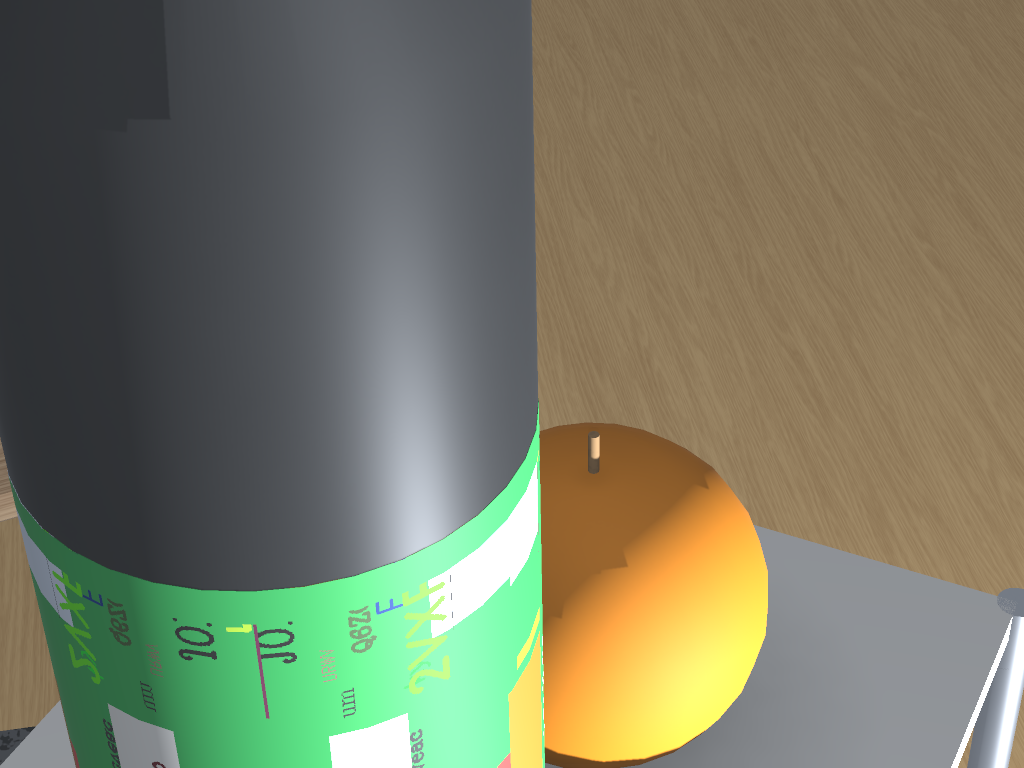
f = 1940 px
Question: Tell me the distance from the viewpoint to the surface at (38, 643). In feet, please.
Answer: ~7 ft

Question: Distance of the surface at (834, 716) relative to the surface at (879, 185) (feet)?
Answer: ~8 ft

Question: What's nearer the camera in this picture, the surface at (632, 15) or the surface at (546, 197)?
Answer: the surface at (546, 197)

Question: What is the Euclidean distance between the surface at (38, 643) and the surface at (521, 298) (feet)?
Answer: ~7 ft

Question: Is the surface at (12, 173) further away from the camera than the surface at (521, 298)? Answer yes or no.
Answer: no

